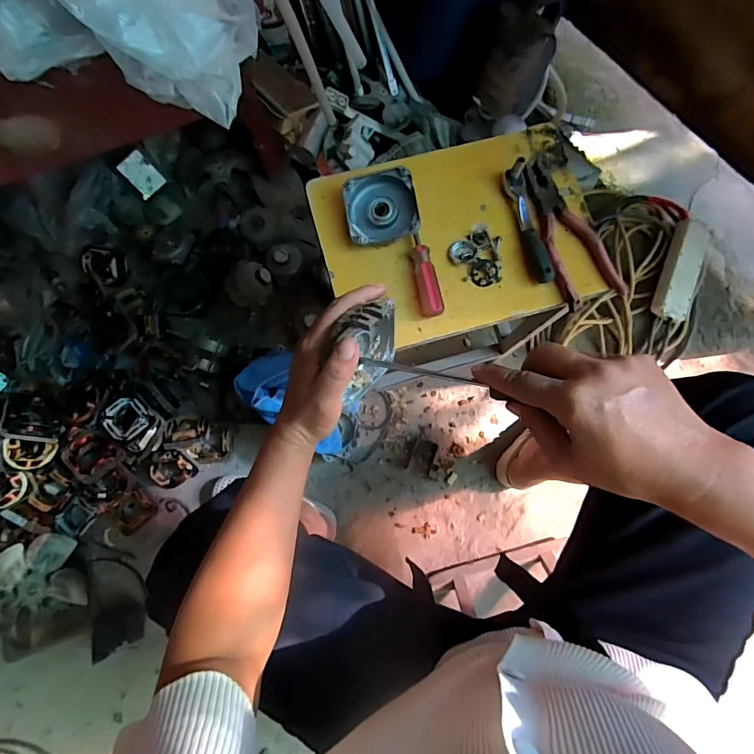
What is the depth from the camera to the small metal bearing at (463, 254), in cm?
51.7
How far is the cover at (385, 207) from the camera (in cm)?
50.5
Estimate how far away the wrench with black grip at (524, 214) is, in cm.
50.9
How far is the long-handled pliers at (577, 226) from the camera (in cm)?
51.8
